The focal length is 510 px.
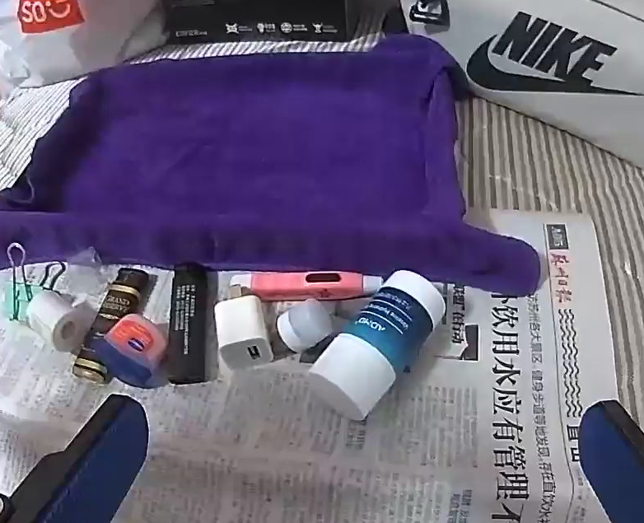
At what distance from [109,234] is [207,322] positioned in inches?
3.62

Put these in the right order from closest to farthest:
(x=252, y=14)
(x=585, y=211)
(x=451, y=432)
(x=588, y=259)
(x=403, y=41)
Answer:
(x=451, y=432)
(x=588, y=259)
(x=585, y=211)
(x=403, y=41)
(x=252, y=14)

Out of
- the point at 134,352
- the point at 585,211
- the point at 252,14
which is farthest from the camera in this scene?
the point at 252,14

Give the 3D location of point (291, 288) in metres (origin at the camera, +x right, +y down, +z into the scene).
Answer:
(-0.017, 0.015, 0.289)

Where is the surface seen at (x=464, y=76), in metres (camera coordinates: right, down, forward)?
(0.117, -0.156, 0.394)

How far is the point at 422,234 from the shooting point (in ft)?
0.90

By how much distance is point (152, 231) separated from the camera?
30.1cm

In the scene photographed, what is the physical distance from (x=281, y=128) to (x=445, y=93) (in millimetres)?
135

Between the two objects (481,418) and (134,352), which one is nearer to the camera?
(481,418)

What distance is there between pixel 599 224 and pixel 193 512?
0.31m

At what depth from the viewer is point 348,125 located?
1.295ft

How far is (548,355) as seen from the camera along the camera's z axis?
25.3 centimetres

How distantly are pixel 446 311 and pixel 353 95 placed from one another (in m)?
0.22

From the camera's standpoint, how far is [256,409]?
0.26 m

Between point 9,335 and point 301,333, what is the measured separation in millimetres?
211

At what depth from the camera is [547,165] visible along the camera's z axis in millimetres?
355

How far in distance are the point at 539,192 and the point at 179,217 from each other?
246 millimetres

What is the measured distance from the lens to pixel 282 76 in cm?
42.7

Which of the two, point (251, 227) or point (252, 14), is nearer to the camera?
point (251, 227)

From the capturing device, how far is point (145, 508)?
0.723 feet

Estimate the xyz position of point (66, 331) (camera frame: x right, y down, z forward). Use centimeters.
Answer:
(-15.9, 4.3, 28.4)

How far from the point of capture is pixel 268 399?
0.26 metres

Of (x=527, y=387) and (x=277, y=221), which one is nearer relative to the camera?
(x=527, y=387)
